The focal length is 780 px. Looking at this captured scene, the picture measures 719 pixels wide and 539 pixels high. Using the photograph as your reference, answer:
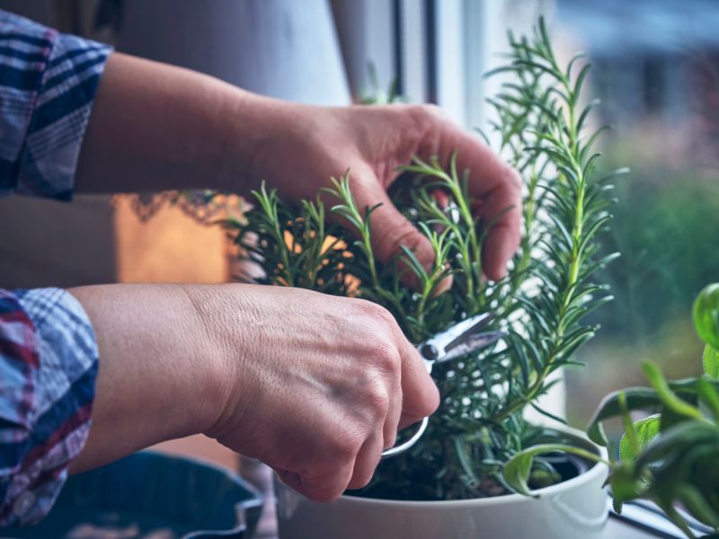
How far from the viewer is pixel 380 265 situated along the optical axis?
49cm

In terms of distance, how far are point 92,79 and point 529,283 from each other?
18.8 inches

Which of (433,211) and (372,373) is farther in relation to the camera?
(433,211)

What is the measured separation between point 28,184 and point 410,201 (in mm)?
342

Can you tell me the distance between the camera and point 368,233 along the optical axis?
0.46 m

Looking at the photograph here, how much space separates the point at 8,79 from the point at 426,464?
43 centimetres

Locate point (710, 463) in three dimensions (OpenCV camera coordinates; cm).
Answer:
(11, 6, 24)

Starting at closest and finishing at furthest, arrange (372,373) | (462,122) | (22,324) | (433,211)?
(22,324), (372,373), (433,211), (462,122)

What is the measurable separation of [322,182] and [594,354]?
47cm

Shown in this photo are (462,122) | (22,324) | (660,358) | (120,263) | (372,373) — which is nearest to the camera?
(22,324)

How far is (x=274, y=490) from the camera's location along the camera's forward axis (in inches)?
19.2

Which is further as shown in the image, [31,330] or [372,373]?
[372,373]

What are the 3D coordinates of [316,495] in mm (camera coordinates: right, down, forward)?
(-21, 113, 390)

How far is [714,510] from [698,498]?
40 millimetres

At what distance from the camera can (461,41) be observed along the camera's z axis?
3.50 feet

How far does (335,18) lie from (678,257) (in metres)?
0.68

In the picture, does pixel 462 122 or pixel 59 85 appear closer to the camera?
pixel 59 85

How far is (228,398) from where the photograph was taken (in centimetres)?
36

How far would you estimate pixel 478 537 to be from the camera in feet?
1.34

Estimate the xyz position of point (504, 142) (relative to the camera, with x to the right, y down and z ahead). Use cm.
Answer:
(10, -9, 56)

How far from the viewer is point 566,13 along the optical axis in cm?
83

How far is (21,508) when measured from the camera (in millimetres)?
323

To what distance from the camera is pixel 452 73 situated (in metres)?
1.07
